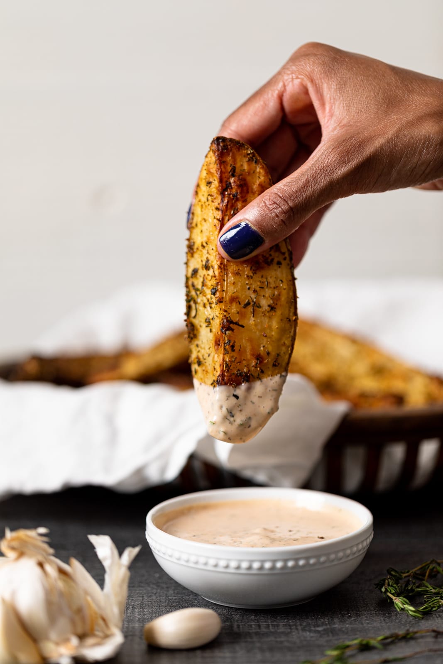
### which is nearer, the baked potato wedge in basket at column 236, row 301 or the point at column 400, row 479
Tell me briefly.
the baked potato wedge in basket at column 236, row 301

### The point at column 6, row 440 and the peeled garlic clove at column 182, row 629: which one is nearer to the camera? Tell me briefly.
The peeled garlic clove at column 182, row 629 sits closer.

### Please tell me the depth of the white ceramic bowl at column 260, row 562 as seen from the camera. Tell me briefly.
The camera is 39.3cm from the white ceramic bowl at column 260, row 562.

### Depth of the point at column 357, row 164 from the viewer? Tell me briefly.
Estimated at 43.6cm.

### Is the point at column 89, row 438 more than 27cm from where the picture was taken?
Yes.

